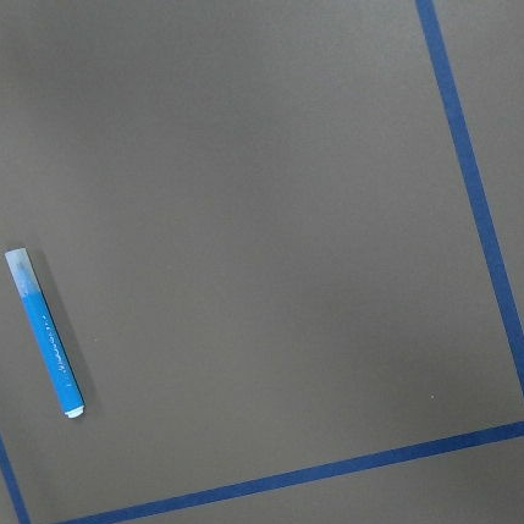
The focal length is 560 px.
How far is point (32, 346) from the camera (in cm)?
43.8
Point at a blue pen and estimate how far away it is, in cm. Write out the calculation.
Pixel: (17, 259)
Opposite edges: (14, 250), (77, 416)
Size in the image = √((77 − 14)² + (416 − 250)²) = 178 px
Physical size ≈ 13.3 cm
Depth = focal length × physical size ÷ size in the image = 560 × 13.3 ÷ 178 = 41.8 cm
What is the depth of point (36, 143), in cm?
42.0
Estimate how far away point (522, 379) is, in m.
0.368
